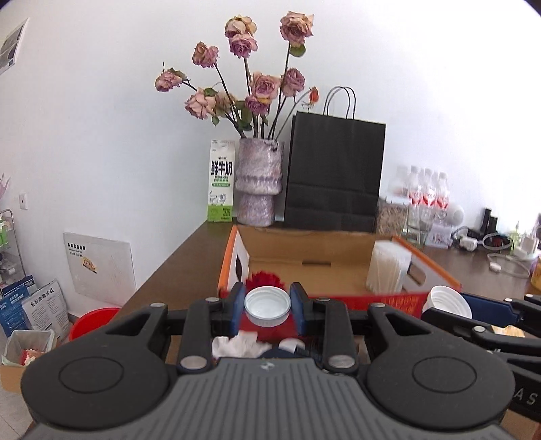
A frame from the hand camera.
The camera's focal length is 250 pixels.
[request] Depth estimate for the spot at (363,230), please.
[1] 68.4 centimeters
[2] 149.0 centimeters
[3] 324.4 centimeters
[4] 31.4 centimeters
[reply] [1] 68.4 centimeters
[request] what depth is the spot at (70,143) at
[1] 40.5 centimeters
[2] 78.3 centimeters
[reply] [2] 78.3 centimeters
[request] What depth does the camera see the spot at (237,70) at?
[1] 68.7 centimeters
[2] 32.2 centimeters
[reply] [1] 68.7 centimeters
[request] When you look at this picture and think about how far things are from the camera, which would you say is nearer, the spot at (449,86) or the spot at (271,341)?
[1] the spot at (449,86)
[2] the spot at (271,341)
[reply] [2] the spot at (271,341)
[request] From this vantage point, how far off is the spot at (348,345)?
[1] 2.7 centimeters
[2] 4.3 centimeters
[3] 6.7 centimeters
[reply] [3] 6.7 centimeters
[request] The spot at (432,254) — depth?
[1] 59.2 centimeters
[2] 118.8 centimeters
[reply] [1] 59.2 centimeters
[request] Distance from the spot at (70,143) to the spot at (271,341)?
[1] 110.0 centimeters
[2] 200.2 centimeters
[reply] [1] 110.0 centimeters
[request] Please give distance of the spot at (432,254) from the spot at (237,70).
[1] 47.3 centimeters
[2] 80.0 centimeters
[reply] [2] 80.0 centimeters
